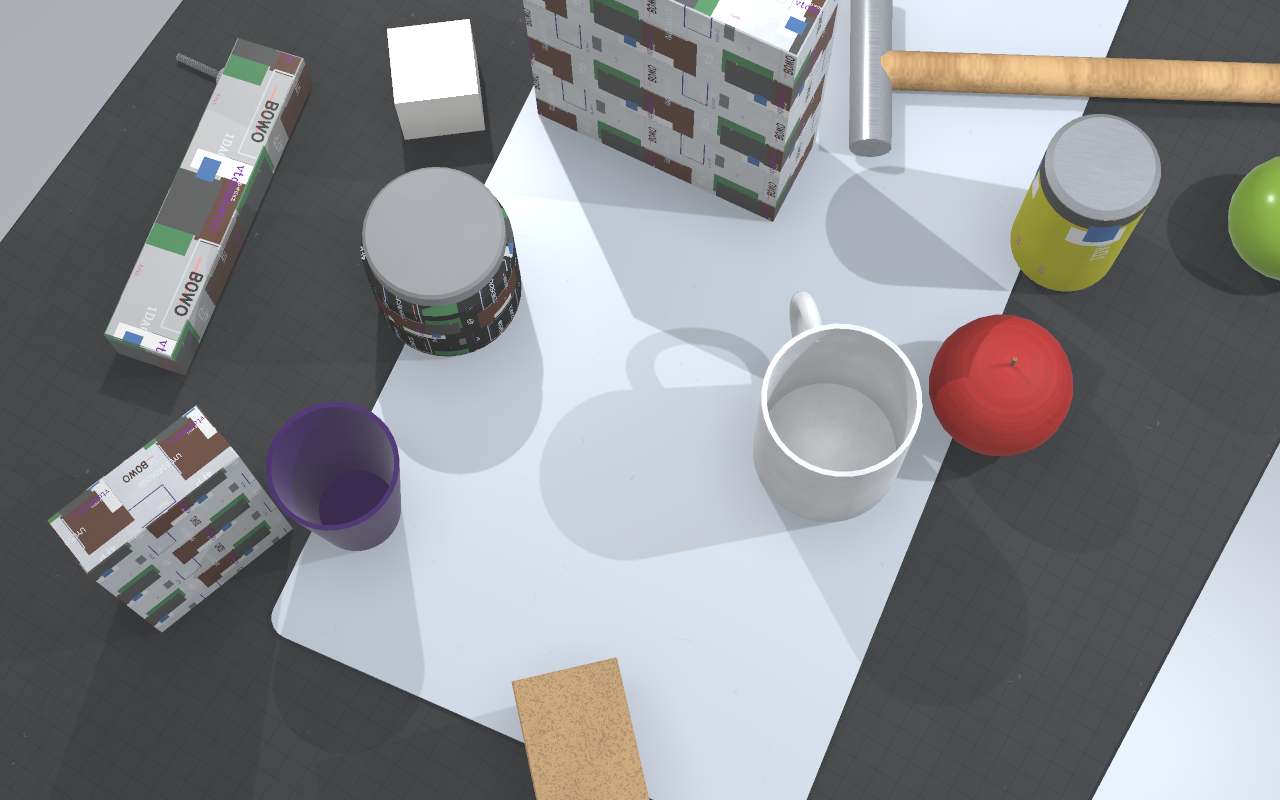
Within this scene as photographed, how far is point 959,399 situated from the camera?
112.7cm

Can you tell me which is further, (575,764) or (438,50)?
(438,50)

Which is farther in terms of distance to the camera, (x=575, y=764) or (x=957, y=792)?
(x=957, y=792)

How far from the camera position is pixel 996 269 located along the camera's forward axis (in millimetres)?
1219

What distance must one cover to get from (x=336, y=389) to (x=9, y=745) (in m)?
0.283

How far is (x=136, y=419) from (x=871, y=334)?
453 mm

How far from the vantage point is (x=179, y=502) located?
3.334 ft

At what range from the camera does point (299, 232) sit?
1.233 meters

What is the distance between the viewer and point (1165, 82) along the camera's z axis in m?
1.232

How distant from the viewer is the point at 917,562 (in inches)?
45.90

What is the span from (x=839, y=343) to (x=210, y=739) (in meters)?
0.432

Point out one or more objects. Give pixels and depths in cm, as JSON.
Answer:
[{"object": "jar", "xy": [441, 261], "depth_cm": 111.9}, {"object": "mug", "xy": [834, 417], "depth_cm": 118.7}]

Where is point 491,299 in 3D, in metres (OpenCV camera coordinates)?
(-0.087, -0.059, 1.142)

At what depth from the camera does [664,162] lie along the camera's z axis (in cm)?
122.6

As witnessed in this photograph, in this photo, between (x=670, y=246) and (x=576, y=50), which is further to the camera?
(x=670, y=246)

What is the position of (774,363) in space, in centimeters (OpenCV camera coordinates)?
(7.5, -2.0, 109.3)

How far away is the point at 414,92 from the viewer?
120.5cm

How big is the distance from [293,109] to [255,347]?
15.7 centimetres
